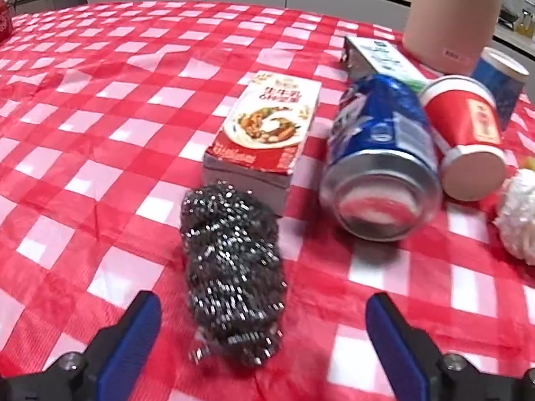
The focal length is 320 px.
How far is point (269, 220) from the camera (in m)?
0.145
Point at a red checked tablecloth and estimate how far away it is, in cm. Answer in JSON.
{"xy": [58, 179], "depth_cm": 19.9}
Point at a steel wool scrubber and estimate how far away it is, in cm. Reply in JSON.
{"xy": [233, 269], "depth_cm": 12.2}
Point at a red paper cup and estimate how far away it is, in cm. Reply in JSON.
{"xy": [466, 131], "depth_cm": 18.2}
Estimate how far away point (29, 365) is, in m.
0.117
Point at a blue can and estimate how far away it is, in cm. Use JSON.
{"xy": [381, 163], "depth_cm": 13.9}
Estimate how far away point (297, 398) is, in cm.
12.3
